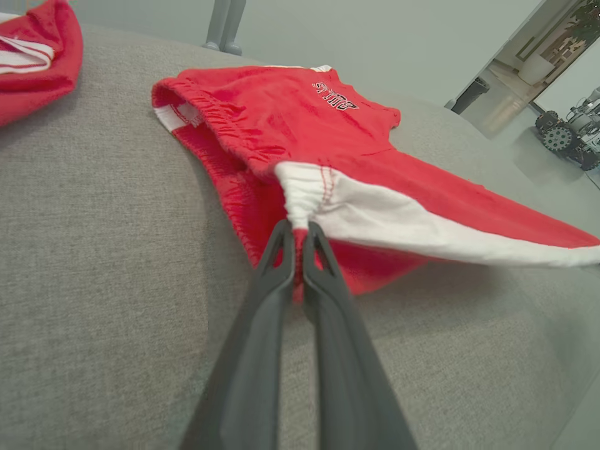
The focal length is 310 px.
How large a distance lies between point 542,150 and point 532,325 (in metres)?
3.021

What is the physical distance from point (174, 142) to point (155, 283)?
0.335 ft

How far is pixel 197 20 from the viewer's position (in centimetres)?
53.3

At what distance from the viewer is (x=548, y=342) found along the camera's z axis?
28.6 cm

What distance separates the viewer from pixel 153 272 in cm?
14.7

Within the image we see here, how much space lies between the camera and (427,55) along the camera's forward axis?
891 millimetres

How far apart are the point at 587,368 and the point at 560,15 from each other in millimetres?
5193

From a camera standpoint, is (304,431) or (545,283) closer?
(304,431)

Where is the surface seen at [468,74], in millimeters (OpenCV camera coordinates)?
(587, -526, 1051)

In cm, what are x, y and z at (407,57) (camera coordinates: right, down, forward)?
(31.0, -48.2, 86.3)

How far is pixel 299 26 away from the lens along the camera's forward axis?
0.645 m

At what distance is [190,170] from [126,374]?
12.0 centimetres

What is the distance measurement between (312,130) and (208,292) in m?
0.178

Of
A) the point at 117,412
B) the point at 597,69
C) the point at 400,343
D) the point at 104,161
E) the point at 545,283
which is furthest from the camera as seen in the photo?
the point at 597,69

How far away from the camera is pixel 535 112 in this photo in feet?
11.127

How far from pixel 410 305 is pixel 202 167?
0.563 feet

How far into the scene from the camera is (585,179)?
8.508 ft

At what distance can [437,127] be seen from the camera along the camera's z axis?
47.7 centimetres

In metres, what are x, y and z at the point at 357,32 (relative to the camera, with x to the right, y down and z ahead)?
(0.139, -0.467, 0.723)

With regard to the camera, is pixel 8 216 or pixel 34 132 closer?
pixel 8 216

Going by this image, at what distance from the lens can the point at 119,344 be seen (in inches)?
4.94

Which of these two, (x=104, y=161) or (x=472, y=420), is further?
(x=472, y=420)

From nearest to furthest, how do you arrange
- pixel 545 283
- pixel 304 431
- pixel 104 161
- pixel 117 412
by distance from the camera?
pixel 117 412, pixel 304 431, pixel 104 161, pixel 545 283
